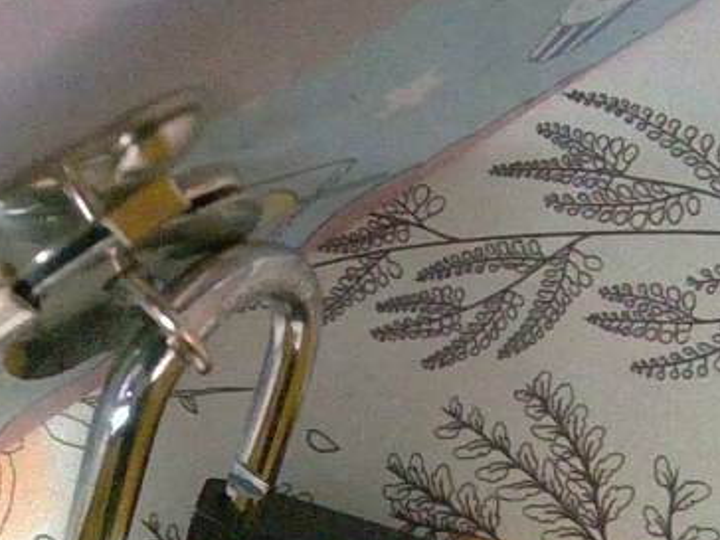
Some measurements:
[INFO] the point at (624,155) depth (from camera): 102 mm
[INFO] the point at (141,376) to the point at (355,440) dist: 40 mm
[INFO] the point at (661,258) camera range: 100 mm
